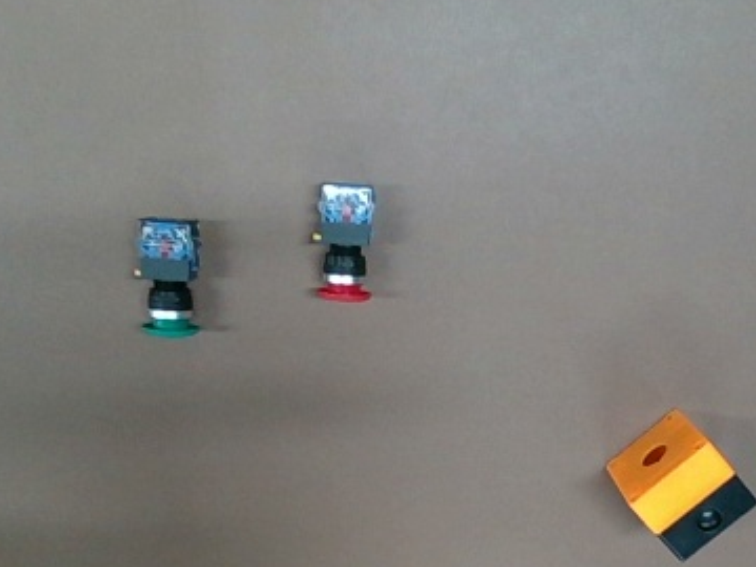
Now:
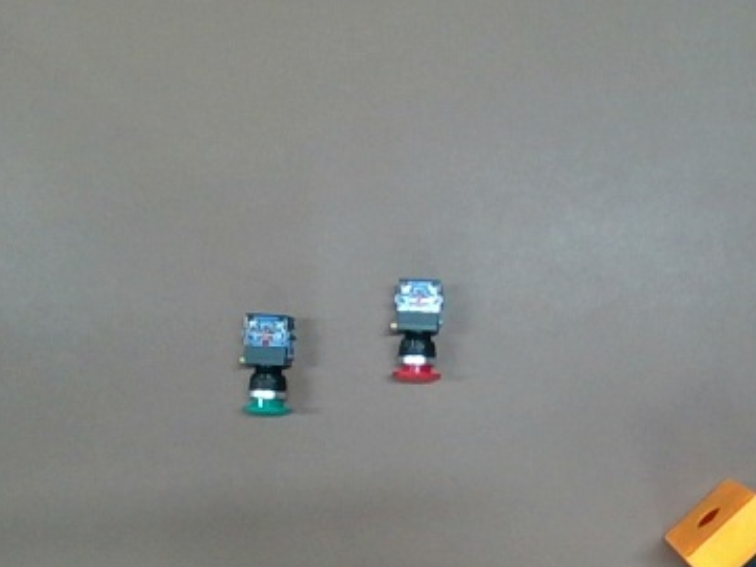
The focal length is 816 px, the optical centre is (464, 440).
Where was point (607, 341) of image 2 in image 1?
[560, 257]
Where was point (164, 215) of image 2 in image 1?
[24, 83]
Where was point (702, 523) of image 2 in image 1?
[647, 462]
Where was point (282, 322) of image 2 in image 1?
[184, 229]
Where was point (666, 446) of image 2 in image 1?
[615, 373]
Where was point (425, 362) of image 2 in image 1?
[353, 282]
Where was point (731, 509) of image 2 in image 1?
[679, 454]
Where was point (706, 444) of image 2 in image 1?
[657, 372]
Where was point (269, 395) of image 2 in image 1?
[172, 316]
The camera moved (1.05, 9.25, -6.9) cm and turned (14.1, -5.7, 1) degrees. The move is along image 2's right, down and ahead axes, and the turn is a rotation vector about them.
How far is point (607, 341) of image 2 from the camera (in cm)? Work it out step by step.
In image 1: (560, 257)
Lens distortion: small
Corrected for the turn = (560, 257) rotated by (-14.1, 5.7, -1) degrees = (639, 457)
Disparity in y = 457 - 341 = 116 px
Pixels from centre = 457 - 440 = 17 px
Depth = (focal length * move down - pixels from centre * move ahead) / disparity = (816 * 9.25 - 17 * (-6.9)) / 116 = (7548 - (-117.3)) / 116 = 7665.3 / 116 = 66.1 cm
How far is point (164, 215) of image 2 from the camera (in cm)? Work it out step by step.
In image 1: (24, 83)
Lens distortion: small
Corrected for the turn = (24, 83) rotated by (-14.1, 5.7, -1) degrees = (146, 319)
Disparity in y = 319 - 215 = 104 px
Pixels from centre = 319 - 440 = -121 px
Depth = (focal length * move down - pixels from centre * move ahead) / disparity = (816 * 9.25 - (-121) * (-6.9)) / 104 = (7548 - 834.9) / 104 = 6713.1 / 104 = 64.5 cm
